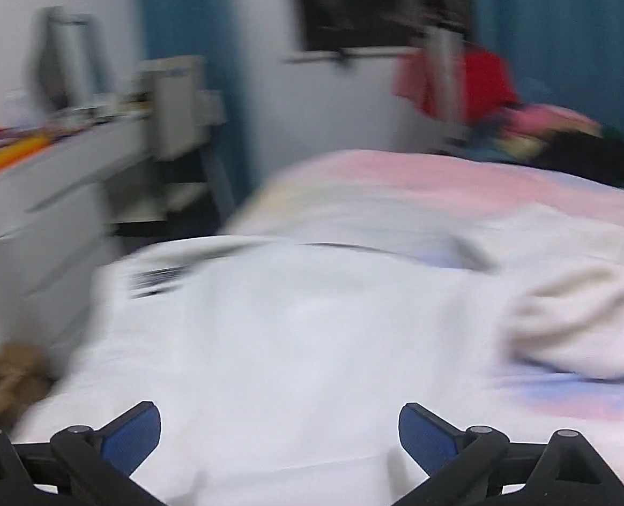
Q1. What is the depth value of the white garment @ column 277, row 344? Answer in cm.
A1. Estimated at 31.5 cm.

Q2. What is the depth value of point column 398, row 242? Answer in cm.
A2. Estimated at 51.2 cm.

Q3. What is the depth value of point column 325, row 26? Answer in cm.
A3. Estimated at 178.2 cm.

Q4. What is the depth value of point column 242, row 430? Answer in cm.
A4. Estimated at 25.5 cm.

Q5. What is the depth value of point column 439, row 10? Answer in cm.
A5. Estimated at 97.8 cm.

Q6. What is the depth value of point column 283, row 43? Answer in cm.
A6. Estimated at 180.8 cm.

